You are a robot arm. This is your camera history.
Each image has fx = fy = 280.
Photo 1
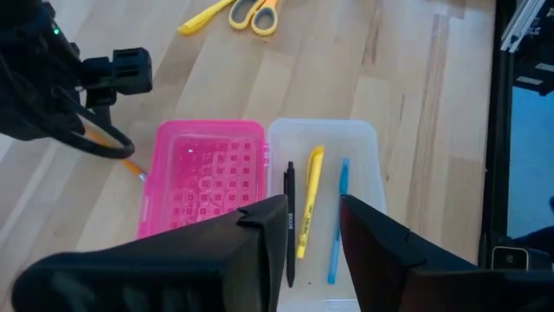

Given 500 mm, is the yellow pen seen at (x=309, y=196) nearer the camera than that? Yes.
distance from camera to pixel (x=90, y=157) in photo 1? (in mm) About 363 mm.
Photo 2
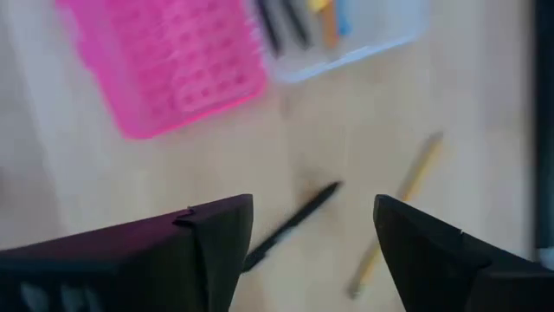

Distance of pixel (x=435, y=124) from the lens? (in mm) About 264 mm.
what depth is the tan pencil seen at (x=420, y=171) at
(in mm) About 270 mm.
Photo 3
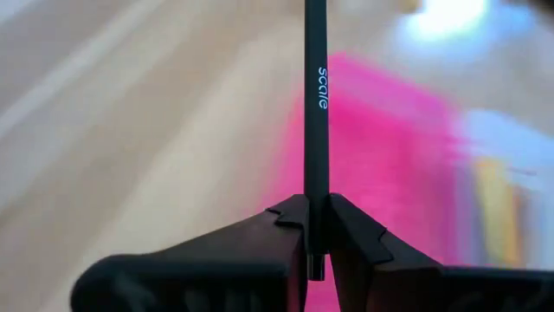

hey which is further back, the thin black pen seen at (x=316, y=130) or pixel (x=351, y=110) Pixel (x=351, y=110).
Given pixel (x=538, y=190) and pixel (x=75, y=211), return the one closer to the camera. Pixel (x=75, y=211).
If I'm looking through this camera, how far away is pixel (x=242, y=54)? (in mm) About 234 mm.
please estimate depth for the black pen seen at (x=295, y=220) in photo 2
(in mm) About 275 mm.
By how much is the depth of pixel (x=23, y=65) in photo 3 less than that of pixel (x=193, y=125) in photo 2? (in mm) 82 mm.
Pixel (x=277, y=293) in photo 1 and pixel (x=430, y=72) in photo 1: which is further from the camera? Pixel (x=430, y=72) in photo 1.
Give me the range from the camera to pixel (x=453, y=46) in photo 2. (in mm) About 255 mm.
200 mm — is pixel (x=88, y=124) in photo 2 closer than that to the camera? No.
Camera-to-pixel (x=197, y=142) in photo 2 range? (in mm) About 265 mm.
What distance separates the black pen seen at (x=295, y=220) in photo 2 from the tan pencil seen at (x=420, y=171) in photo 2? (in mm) About 131 mm.
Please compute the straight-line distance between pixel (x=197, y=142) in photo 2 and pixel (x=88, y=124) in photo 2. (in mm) About 105 mm.
